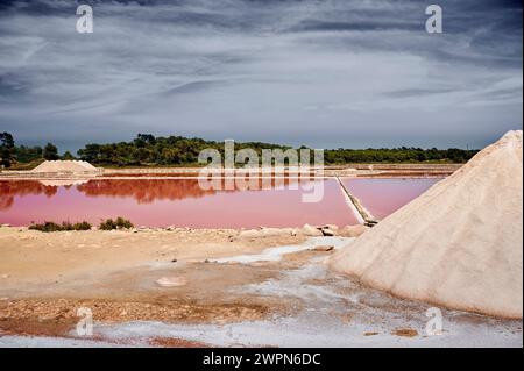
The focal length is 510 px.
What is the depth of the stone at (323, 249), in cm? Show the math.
Endpoints: (311, 249), (334, 248)
Actual span: about 39.9 cm
Apparent span = sqrt((334 - 311)^2 + (249 - 248)^2) = 23 px
Distance = focal length * actual span / apparent span = 510 * 39.9 / 23 = 884.7 cm
